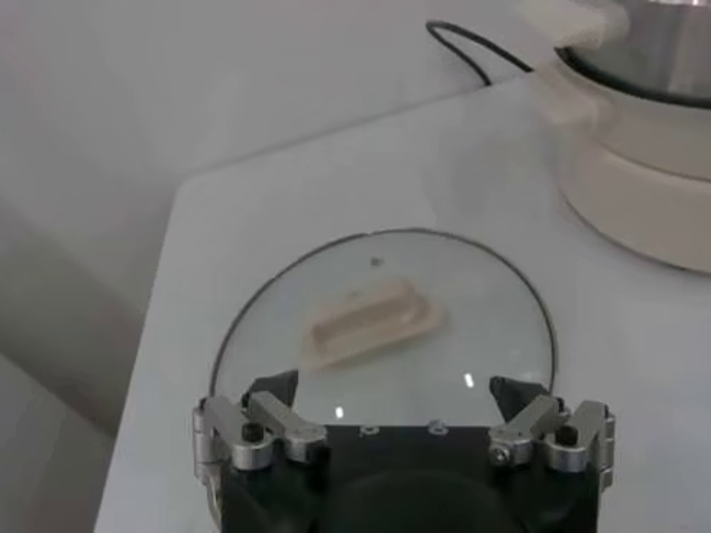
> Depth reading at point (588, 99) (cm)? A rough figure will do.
approx. 34 cm
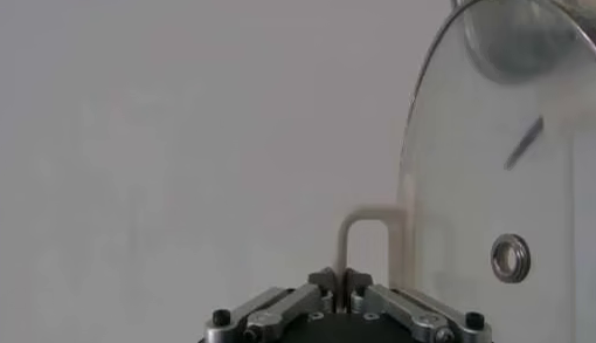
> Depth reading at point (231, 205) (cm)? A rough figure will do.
approx. 54 cm
